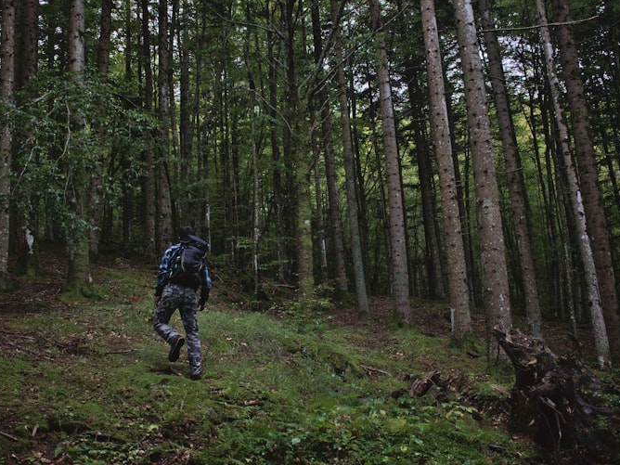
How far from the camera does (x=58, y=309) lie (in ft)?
34.1

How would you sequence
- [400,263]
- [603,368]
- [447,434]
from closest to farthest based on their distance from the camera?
1. [447,434]
2. [603,368]
3. [400,263]

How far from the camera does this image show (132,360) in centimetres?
747

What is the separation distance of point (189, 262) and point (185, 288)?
433 millimetres

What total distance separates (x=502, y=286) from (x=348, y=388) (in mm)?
4187

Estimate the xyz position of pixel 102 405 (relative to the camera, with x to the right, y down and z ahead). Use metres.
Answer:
(-2.49, 2.07, 5.55)

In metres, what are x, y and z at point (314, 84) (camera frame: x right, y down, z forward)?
(0.11, -4.48, 14.29)

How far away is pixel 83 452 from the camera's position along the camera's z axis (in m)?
4.56

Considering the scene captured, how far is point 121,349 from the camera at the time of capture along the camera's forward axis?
7959mm

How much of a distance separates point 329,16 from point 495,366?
1504cm

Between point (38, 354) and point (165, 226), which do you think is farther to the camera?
point (165, 226)

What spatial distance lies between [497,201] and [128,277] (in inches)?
479

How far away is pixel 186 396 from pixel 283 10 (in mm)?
12111

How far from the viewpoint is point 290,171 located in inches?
564

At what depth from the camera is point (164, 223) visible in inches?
704

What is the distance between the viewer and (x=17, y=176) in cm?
772

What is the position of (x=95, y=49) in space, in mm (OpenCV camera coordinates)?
(-10426, -8858, 22444)

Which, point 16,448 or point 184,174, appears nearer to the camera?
point 16,448

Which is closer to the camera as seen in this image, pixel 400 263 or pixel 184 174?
pixel 400 263

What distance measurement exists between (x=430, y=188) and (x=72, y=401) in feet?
74.4

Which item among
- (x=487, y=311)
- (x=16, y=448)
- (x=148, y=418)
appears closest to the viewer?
(x=16, y=448)

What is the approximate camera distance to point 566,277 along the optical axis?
78.1ft

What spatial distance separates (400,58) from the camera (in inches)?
844
